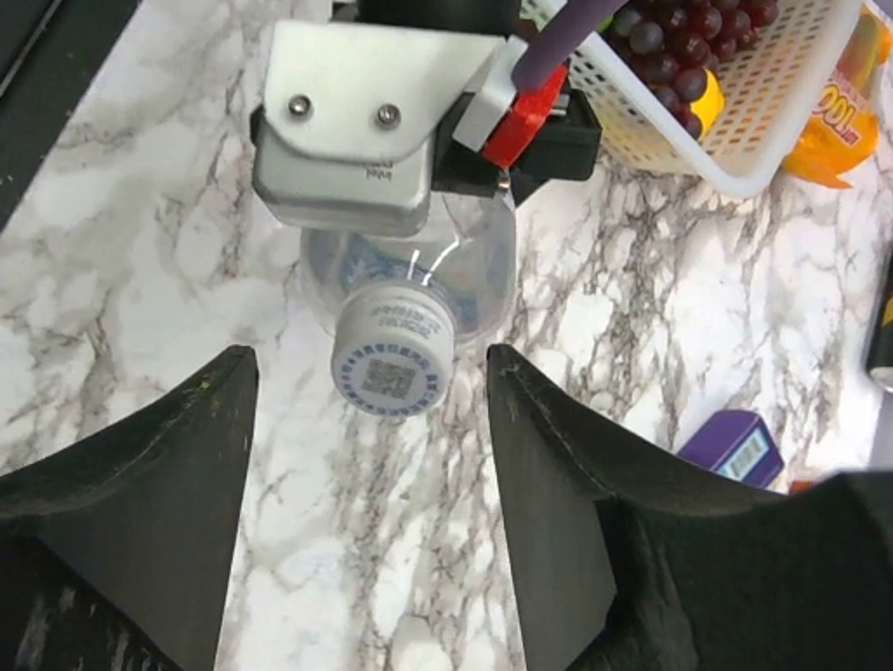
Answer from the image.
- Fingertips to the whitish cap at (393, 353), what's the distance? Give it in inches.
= 0.4
